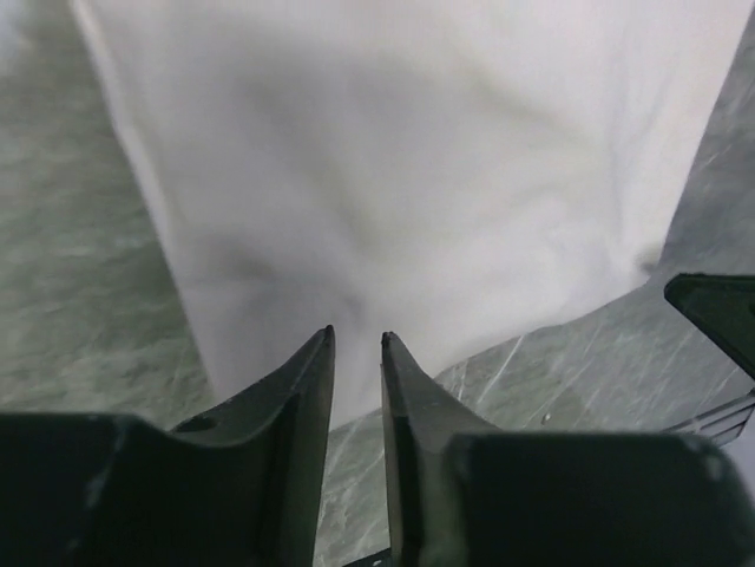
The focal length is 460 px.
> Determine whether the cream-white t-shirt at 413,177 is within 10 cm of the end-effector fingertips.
Yes
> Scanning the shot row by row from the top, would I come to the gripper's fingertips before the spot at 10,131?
No
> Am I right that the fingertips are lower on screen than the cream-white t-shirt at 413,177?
Yes
